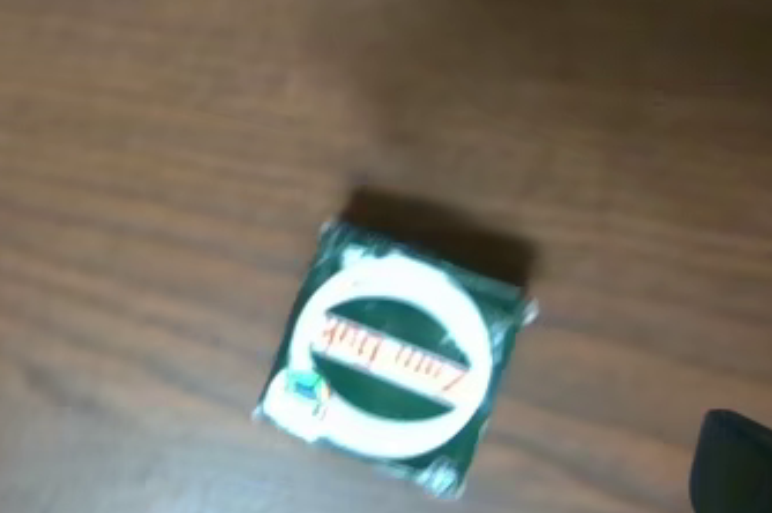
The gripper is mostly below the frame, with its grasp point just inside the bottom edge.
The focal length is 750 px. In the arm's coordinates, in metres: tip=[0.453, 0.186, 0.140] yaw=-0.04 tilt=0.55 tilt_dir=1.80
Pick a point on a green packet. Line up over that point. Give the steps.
Green packet: at (403, 324)
Where the gripper would land: (356, 393)
Error right in the picture ≈ 0.013 m
Error up in the picture ≈ 0.020 m
Picture right, in the arm's axes = (cos(yaw), sin(yaw)) = (cos(-0.04), sin(-0.04)) = (0.999, -0.040)
Picture up, in the arm's axes = (-sin(yaw), cos(yaw)) = (0.040, 0.999)
Move = error right × picture right + error up × picture up = 0.013 × (0.999, -0.040) + 0.020 × (0.040, 0.999) = (0.014, 0.019) m
Target = tip + move = (0.453, 0.186) + (0.014, 0.019) = (0.467, 0.205) m
Length of the move = √(0.014² + 0.019²) = 0.024 m
Lined up to begin with (within 0.02 m)? 0.024 ≥ 0.02, so no
